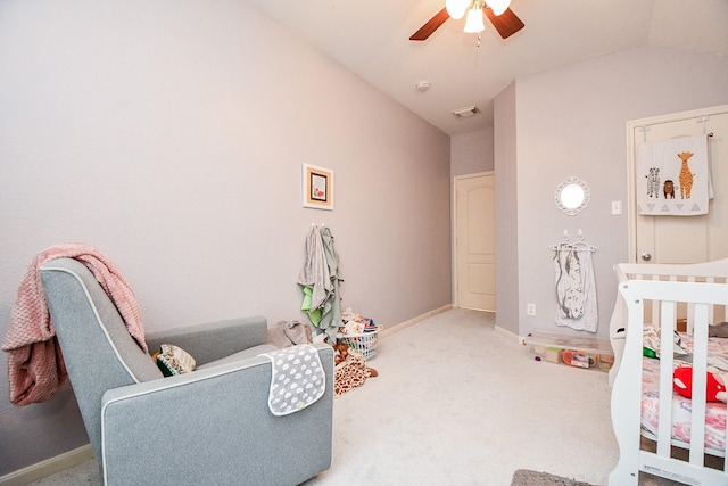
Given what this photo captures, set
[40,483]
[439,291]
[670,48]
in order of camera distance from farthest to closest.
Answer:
[439,291] → [670,48] → [40,483]

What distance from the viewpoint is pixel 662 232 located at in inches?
104

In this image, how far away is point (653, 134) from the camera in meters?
2.67

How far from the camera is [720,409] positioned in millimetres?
1087

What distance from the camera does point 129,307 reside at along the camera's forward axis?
1150 mm

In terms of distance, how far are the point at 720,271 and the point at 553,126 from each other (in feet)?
5.73

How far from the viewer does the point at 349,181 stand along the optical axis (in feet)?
10.1

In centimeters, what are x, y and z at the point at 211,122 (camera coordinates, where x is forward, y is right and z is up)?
(200, -94, 74)

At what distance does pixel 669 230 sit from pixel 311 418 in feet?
10.1

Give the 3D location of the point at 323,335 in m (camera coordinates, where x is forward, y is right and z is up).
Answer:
(2.66, -0.33, -0.76)

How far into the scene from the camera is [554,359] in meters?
2.67

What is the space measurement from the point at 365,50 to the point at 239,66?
1.14m

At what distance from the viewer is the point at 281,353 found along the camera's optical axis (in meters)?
1.21

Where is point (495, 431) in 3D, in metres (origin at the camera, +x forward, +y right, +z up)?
(1.70, 0.69, -0.99)

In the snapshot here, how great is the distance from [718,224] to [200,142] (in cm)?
373

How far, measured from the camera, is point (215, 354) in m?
1.77

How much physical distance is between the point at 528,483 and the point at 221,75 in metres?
2.67

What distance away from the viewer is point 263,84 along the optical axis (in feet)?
7.57

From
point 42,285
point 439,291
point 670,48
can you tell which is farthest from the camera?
point 439,291

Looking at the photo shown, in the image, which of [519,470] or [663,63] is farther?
[663,63]

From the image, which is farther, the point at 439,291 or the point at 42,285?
the point at 439,291

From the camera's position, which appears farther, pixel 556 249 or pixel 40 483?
pixel 556 249

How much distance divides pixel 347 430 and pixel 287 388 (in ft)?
2.48
